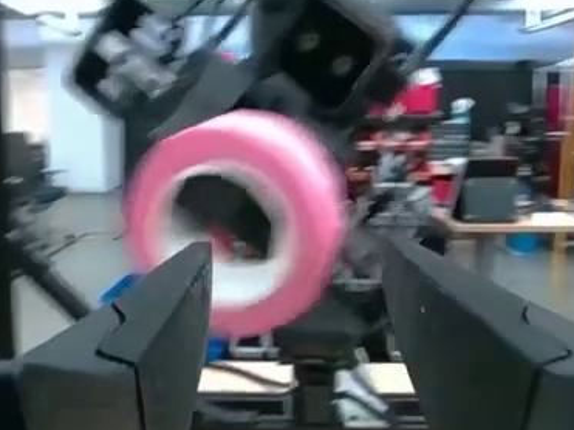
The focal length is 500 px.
In the wrist camera's image, what's the vertical gap between the pink roll and the gripper's pointing direction?

13 mm up

Relative to my fingertips, how far to the side is the pink roll?

10 mm left

Along the gripper's pointing direction, how far is the fingertip plane from the pink roll?
[a] 37 mm [b] 17 mm [c] 8 mm [d] 78 mm

a

